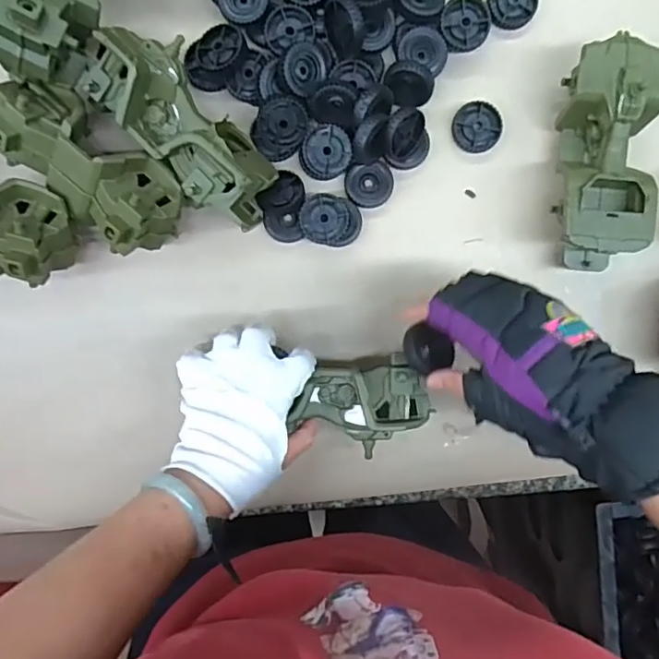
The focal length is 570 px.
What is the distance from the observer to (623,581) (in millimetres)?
840

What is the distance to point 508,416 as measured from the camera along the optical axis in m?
0.382

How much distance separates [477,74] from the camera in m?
0.517

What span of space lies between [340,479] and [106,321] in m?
0.274

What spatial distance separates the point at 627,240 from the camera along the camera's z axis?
47.4 centimetres

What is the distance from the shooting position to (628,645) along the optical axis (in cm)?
84.8

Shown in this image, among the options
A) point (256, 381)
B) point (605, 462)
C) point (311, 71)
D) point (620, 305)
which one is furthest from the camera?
point (620, 305)

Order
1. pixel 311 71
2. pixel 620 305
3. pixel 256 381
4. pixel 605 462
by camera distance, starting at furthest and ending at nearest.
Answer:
pixel 620 305 > pixel 311 71 > pixel 256 381 > pixel 605 462

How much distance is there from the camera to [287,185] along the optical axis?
512 millimetres

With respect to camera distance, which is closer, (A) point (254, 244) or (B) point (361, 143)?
(B) point (361, 143)

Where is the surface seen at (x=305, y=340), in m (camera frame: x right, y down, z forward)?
(-0.023, 0.010, 0.535)

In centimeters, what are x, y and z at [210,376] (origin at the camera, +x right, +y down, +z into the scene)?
(-9.2, 3.6, 44.0)

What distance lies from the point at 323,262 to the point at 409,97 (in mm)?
164

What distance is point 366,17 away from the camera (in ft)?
1.611

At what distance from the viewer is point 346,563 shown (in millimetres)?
401

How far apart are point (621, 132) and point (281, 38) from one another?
30.1cm

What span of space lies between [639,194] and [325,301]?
0.932 ft

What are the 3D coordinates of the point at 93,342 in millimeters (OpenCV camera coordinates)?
(-231, 13, 554)

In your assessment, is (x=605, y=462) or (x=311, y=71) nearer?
(x=605, y=462)

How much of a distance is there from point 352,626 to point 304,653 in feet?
0.092

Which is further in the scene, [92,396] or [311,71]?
[92,396]

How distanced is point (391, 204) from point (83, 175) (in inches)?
10.49

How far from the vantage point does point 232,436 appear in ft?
1.402
